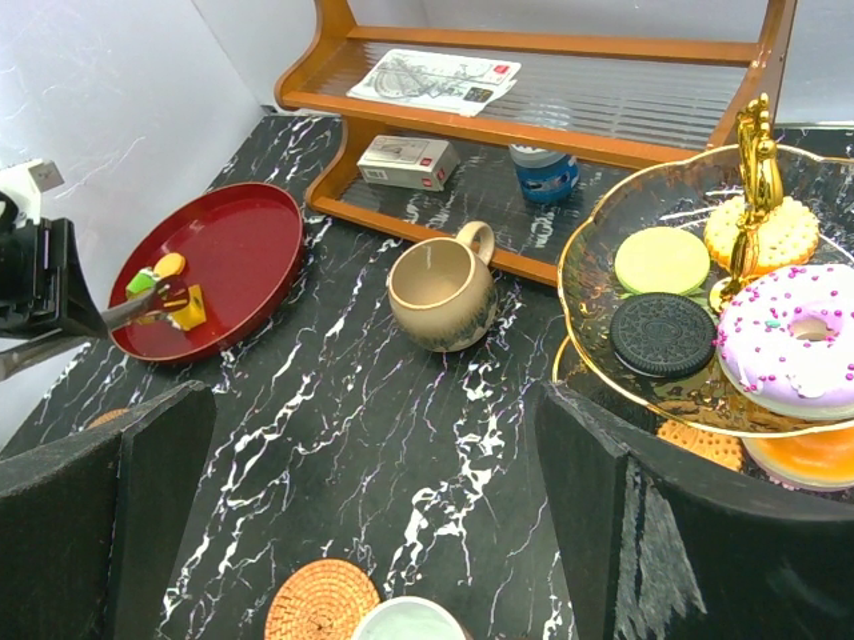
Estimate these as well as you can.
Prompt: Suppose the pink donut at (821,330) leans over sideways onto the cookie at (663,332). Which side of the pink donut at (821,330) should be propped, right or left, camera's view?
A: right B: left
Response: B

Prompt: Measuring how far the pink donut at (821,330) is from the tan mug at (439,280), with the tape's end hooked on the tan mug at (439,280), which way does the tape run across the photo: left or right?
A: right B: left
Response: A

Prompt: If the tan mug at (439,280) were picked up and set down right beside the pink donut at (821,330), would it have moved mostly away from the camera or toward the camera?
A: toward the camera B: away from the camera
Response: A

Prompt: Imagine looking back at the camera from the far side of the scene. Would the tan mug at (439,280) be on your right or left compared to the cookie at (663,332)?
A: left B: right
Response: B

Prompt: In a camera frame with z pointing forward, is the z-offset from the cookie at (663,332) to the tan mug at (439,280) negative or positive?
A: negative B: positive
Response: B

